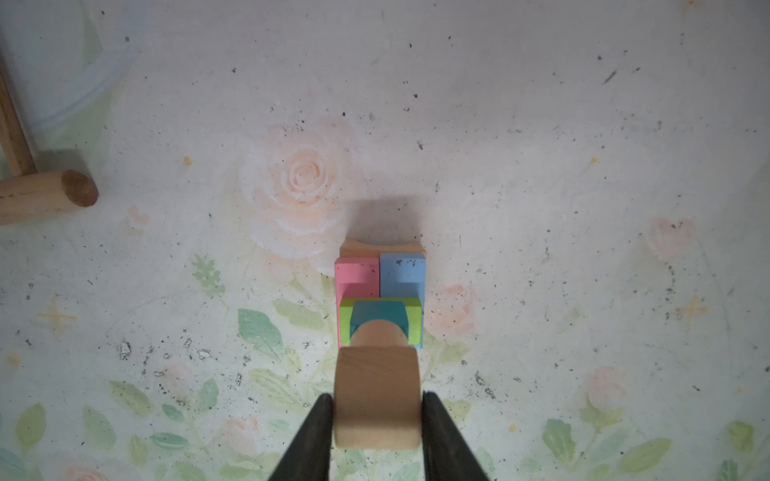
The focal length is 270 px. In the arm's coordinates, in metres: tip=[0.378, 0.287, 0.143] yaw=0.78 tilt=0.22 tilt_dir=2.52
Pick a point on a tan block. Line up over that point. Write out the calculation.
Tan block: pixel (375, 371)
Going straight down, the gripper lands at: (374, 409)
Gap right in the picture ~ 0.000 m
Gap up in the picture ~ 0.013 m
Picture right, in the arm's axes = (cos(yaw), sin(yaw)) = (cos(0.78), sin(0.78)) = (0.711, 0.703)
Picture up, in the arm's axes = (-sin(yaw), cos(yaw)) = (-0.703, 0.711)
Move = gap right * picture right + gap up * picture up = 0.000 * (0.711, 0.703) + 0.013 * (-0.703, 0.711) = (-0.009, 0.009) m
Goal = tip + move = (0.378, 0.287) + (-0.009, 0.009) = (0.369, 0.296) m
Length of the move = sqrt((-0.009)**2 + 0.009**2) = 0.013 m
Already lined up (within 0.02 m)? 0.013 < 0.02, so yes
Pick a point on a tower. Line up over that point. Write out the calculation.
Tower: pixel (358, 279)
Going straight down, the gripper lands at: (374, 409)
Gap right in the picture ~ -0.014 m
Gap up in the picture ~ 0.015 m
Picture right, in the arm's axes = (cos(yaw), sin(yaw)) = (cos(0.78), sin(0.78)) = (0.711, 0.703)
Picture up, in the arm's axes = (-sin(yaw), cos(yaw)) = (-0.703, 0.711)
Move = gap right * picture right + gap up * picture up = -0.014 * (0.711, 0.703) + 0.015 * (-0.703, 0.711) = (-0.020, 0.001) m
Goal = tip + move = (0.378, 0.287) + (-0.020, 0.001) = (0.358, 0.288) m
Length of the move = sqrt((-0.020)**2 + 0.001**2) = 0.02002 m
Already lined up (within 0.02 m)? 0.02002 >= 0.02, so no
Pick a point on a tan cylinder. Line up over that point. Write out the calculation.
Tan cylinder: pixel (377, 335)
Going straight down, the gripper lands at: (374, 409)
Gap right in the picture ~ 0.000 m
Gap up in the picture ~ 0.013 m
Picture right, in the arm's axes = (cos(yaw), sin(yaw)) = (cos(0.78), sin(0.78)) = (0.711, 0.703)
Picture up, in the arm's axes = (-sin(yaw), cos(yaw)) = (-0.703, 0.711)
Move = gap right * picture right + gap up * picture up = 0.000 * (0.711, 0.703) + 0.013 * (-0.703, 0.711) = (-0.009, 0.009) m
Goal = tip + move = (0.378, 0.287) + (-0.009, 0.009) = (0.369, 0.296) m
Length of the move = sqrt((-0.009)**2 + 0.009**2) = 0.013 m
Already lined up (within 0.02 m)? 0.013 < 0.02, so yes
